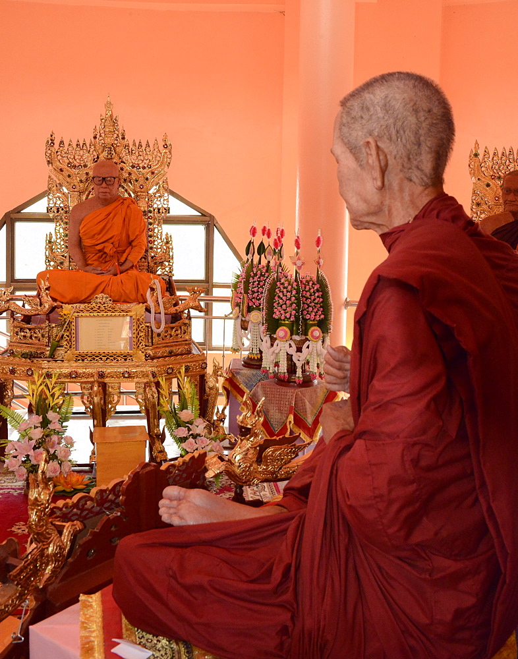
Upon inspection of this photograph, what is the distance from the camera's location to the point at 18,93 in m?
7.66

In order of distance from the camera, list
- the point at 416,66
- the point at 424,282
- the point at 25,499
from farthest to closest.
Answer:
the point at 416,66 > the point at 25,499 > the point at 424,282

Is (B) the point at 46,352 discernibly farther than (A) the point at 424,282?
Yes

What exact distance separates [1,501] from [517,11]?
728 cm

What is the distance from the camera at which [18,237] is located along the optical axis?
805 centimetres

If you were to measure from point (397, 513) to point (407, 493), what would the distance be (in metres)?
0.04

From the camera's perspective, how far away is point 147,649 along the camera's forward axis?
153 centimetres

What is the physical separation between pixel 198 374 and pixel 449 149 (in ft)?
10.7

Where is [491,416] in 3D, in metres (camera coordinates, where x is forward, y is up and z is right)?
(1.24, -0.15, 0.41)

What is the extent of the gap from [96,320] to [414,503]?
3328 millimetres

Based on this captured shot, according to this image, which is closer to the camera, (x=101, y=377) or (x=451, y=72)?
(x=101, y=377)

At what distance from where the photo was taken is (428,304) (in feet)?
3.96

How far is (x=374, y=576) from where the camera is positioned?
1.35 metres

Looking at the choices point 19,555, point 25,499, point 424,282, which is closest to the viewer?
point 424,282

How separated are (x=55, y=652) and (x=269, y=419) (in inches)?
83.7

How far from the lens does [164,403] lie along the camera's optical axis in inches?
136

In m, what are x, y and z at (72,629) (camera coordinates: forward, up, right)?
(1.67, -0.71, -0.44)

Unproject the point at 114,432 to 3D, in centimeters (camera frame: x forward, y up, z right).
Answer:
(334, -49, -69)

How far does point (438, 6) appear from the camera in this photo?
7539mm

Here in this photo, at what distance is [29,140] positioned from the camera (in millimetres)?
7695

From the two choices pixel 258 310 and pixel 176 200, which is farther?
pixel 176 200

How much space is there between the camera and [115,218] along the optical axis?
192 inches

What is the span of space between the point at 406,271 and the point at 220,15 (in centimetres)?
747
